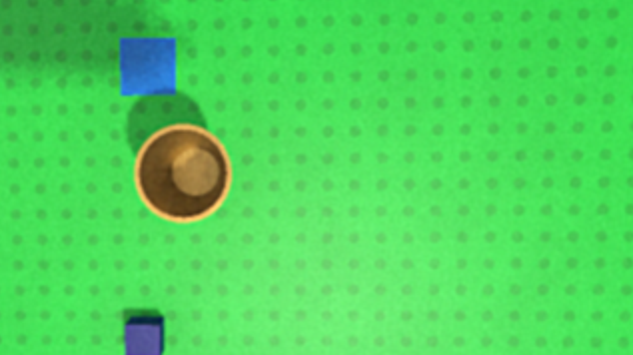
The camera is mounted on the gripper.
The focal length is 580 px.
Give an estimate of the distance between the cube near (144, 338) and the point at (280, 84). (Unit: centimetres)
24.3 centimetres.
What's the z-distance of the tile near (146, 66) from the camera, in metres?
0.482 metres.
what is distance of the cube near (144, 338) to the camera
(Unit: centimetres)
45.9 centimetres.
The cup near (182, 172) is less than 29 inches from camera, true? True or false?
True.
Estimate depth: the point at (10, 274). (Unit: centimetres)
47.1 centimetres.
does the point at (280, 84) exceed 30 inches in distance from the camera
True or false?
False.
